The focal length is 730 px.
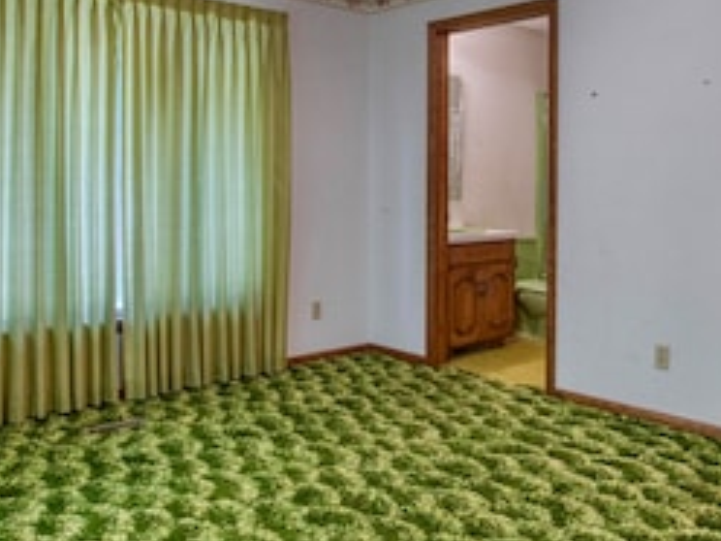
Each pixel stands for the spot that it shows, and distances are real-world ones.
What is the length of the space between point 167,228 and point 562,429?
2.24 meters

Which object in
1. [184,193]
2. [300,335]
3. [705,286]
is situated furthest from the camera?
[300,335]

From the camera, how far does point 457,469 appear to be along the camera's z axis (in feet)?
9.83

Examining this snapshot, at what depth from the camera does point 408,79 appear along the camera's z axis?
4606 millimetres

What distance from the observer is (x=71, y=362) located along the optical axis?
3713 millimetres

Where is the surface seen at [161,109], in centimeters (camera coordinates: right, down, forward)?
(-104, -87, 383)

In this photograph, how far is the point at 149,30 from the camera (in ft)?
12.3

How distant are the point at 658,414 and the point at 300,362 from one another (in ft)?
6.95

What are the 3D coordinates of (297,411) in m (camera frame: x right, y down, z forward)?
(-0.30, 0.67, 3.72)

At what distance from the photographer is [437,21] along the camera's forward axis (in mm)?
4343

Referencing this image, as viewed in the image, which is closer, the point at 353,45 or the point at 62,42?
the point at 62,42

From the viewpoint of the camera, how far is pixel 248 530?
99.3 inches

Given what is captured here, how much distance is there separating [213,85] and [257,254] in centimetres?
99

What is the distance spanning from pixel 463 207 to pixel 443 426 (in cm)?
255

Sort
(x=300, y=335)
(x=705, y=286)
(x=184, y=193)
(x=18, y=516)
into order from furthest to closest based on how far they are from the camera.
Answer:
(x=300, y=335) > (x=184, y=193) > (x=705, y=286) > (x=18, y=516)

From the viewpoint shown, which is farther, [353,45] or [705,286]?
[353,45]

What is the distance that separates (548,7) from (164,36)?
2.05 meters

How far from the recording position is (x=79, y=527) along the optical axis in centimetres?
255

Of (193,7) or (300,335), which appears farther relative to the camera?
(300,335)

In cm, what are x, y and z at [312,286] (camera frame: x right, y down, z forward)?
(-29, 7, 473)

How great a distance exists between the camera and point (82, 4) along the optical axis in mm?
3535

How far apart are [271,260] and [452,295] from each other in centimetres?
119

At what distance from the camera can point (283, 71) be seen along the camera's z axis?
4.24 meters
